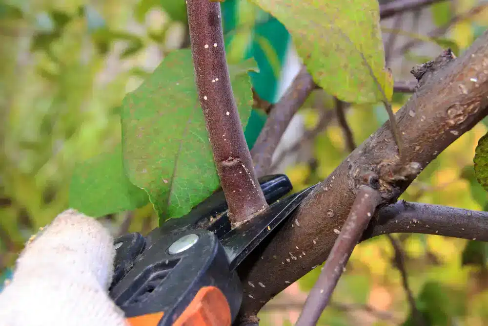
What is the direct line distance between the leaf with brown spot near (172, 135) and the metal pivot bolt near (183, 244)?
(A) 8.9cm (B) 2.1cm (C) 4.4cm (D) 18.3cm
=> (C) 4.4cm
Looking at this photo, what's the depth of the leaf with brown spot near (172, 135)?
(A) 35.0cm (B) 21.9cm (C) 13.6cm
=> (B) 21.9cm
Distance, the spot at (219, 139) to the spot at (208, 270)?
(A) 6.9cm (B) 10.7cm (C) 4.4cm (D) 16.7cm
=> (C) 4.4cm
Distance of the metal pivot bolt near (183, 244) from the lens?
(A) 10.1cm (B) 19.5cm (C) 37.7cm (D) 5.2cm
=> (B) 19.5cm
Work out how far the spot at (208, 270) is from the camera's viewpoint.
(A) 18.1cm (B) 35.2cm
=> (A) 18.1cm
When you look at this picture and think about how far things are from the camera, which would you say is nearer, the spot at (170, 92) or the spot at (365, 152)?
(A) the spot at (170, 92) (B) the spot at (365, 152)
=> (B) the spot at (365, 152)
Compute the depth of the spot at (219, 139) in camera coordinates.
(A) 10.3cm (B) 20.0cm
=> (B) 20.0cm
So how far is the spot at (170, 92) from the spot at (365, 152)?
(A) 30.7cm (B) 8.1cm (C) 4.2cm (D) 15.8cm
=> (B) 8.1cm
